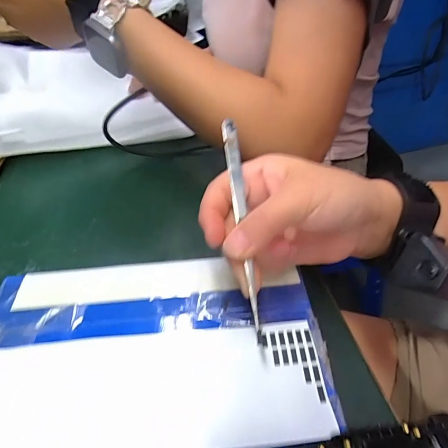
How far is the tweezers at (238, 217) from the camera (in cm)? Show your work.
Edge pixels: (227, 119), (258, 331)
Actual span across the view: about 13.0 cm
Apparent span = sqrt((258 - 227)^2 + (331 - 119)^2) = 214 px
Focal length: about 370 px
Depth = focal length * actual span / apparent span = 370 * 13.0 / 214 = 22.5 cm
